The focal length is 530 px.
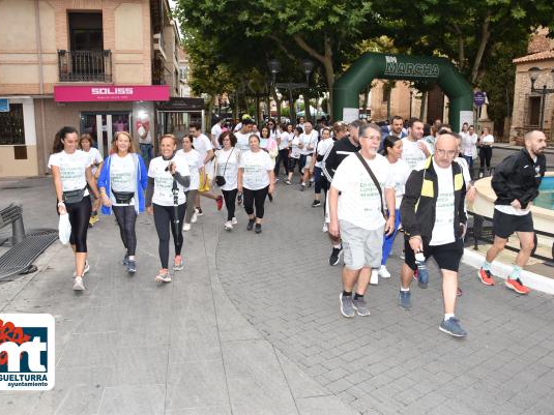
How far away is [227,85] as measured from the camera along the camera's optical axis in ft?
145

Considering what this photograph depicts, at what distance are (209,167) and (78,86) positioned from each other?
9.93 m

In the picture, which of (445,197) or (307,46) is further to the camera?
(307,46)

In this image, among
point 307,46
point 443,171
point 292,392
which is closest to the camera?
point 292,392

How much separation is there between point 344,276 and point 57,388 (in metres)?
2.76

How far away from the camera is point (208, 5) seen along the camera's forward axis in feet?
57.8

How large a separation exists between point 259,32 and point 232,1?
4.37 feet

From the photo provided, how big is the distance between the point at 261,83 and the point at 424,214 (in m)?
31.1

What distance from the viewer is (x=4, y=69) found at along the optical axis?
18172 mm

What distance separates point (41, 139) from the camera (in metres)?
18.9

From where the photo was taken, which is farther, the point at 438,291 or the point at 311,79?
the point at 311,79

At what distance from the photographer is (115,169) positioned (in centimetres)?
646

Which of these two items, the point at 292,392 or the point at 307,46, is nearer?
the point at 292,392

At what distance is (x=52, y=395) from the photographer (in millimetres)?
3801

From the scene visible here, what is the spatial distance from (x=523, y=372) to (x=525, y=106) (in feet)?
122

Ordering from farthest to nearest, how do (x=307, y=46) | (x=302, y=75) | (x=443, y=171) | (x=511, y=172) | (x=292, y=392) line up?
1. (x=302, y=75)
2. (x=307, y=46)
3. (x=511, y=172)
4. (x=443, y=171)
5. (x=292, y=392)

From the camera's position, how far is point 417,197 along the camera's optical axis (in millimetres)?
4868

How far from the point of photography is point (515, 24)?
18.6 m

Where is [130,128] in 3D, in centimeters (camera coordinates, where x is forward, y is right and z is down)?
(1948, -537, -289)

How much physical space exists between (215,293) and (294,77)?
2498 centimetres

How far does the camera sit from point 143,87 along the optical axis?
18603mm

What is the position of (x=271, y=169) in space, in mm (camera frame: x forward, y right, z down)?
(9016, -89, -648)

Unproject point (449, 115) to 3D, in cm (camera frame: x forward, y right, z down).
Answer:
(2097, 676, -361)
